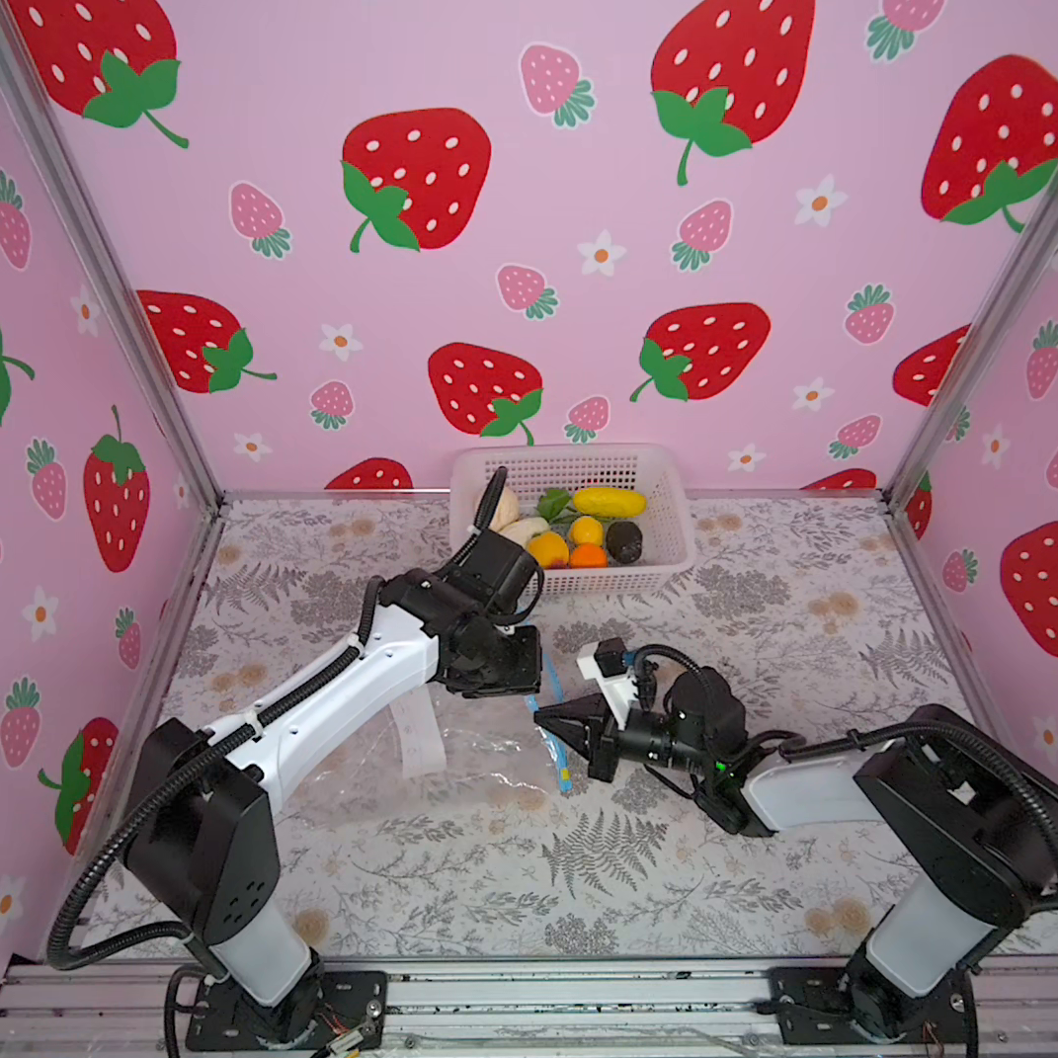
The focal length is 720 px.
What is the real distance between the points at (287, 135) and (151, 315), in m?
0.33
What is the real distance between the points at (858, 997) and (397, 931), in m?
0.47
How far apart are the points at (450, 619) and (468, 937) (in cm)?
43.6
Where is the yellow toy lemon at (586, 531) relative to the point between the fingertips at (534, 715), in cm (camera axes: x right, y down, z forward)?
8.8, -22.5, 30.7
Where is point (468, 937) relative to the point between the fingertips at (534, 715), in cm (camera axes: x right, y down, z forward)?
-7.5, 24.4, -2.1
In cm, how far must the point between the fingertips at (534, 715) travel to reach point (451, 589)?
27.8
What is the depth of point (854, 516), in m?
1.22
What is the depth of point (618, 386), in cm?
111.9
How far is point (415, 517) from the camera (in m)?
1.22
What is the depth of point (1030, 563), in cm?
95.9
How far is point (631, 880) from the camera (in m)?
0.85
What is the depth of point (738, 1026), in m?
0.75
